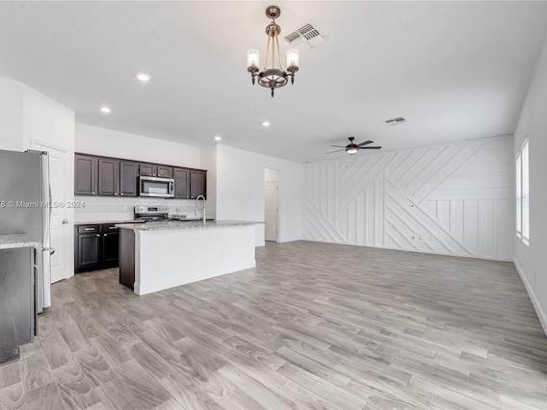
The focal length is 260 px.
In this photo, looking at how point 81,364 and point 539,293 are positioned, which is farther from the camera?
point 539,293

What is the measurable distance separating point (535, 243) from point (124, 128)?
23.1 ft

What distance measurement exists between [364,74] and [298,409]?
11.3ft

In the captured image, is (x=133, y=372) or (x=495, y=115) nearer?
(x=133, y=372)

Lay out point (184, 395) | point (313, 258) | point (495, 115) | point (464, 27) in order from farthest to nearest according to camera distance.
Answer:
point (313, 258)
point (495, 115)
point (464, 27)
point (184, 395)

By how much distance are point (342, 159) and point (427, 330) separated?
22.0 ft

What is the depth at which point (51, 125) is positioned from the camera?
395cm

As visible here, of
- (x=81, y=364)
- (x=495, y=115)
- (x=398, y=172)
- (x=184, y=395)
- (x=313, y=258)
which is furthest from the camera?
(x=398, y=172)

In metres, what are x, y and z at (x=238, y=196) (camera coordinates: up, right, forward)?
(0.24, -1.02, 7.48)

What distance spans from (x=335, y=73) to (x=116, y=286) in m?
4.33

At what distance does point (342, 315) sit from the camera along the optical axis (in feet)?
9.82

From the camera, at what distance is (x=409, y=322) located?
9.26 ft

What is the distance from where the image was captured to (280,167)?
8958mm

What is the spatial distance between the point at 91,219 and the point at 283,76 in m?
4.96

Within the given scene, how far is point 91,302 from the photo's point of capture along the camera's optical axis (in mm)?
3247

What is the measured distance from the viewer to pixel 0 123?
128 inches

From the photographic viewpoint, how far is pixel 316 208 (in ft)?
31.0

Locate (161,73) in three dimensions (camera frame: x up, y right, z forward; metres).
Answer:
(1.64, -1.40, 3.23)

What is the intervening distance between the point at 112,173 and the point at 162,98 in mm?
2249

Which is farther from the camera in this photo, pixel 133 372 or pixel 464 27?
pixel 464 27

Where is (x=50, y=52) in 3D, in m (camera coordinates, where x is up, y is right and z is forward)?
(1.64, -2.39, 2.75)

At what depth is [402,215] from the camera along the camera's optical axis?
7.47m

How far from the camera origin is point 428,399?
1692mm
